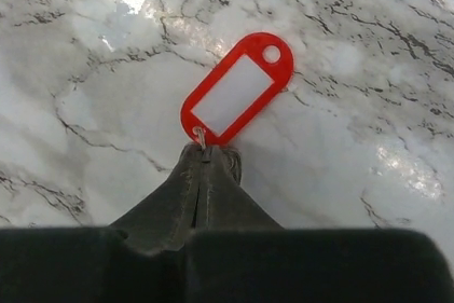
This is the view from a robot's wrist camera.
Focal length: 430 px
Could a parallel gripper set to 4 cm close around the red tag near (x=256, y=70)? Reply YES or NO. -> YES
How long is the red tag near (x=256, y=70) in centimeters? Roughly is fine. -> Roughly 5 cm
What is the depth value of the red tag near (x=256, y=70) in centimeters? Roughly is fine. -> Roughly 15 cm
